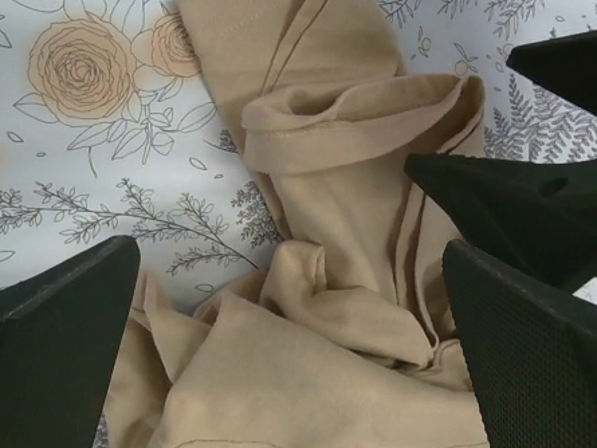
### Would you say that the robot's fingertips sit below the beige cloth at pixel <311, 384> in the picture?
no

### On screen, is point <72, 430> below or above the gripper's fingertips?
below

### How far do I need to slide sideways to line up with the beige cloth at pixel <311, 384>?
right 9 millimetres

